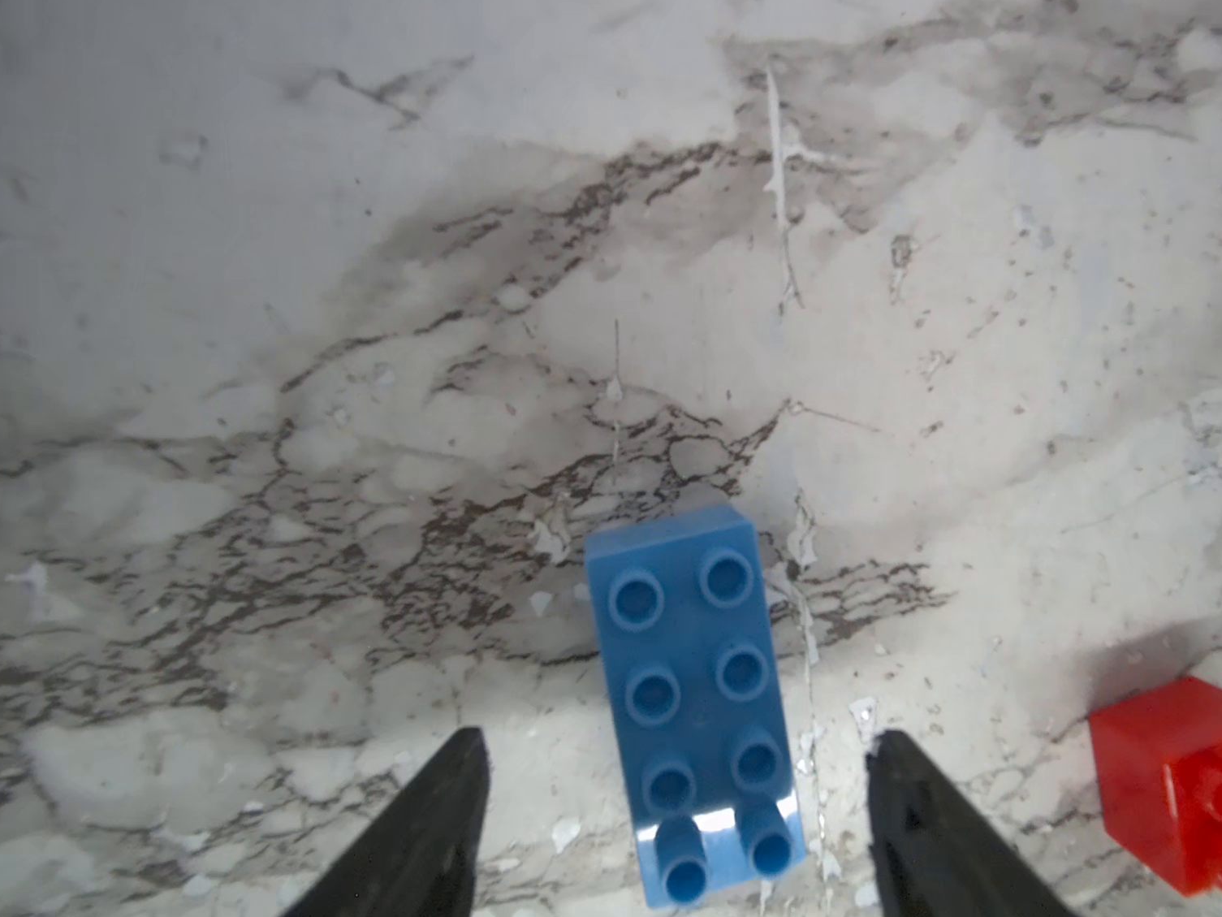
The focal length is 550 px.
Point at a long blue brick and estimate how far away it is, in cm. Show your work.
Location: (692, 706)
Opposite edges: (613, 719), (780, 693)
Apparent span = √((780 - 613)² + (719 - 693)²) = 169 px
True span ≈ 3.0 cm
Depth = focal length · true span / apparent span = 550 · 3.0 / 169 = 9.8 cm
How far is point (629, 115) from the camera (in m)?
0.112
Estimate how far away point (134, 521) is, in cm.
10.3
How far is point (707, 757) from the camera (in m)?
0.096
